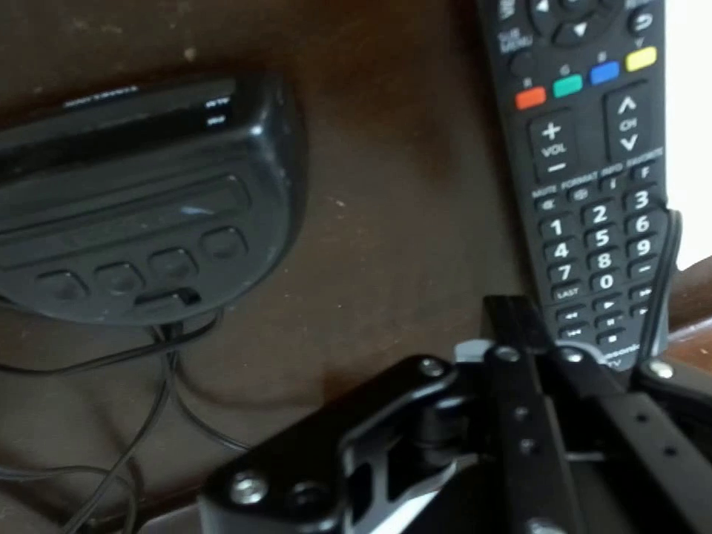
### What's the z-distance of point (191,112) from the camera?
15.2 centimetres.

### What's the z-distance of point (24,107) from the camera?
17.1 centimetres.

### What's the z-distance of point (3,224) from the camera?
14.5 centimetres.

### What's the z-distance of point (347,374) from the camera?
25.2 centimetres.

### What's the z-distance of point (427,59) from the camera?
16.7 centimetres.

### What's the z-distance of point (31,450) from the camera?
27.0 centimetres.

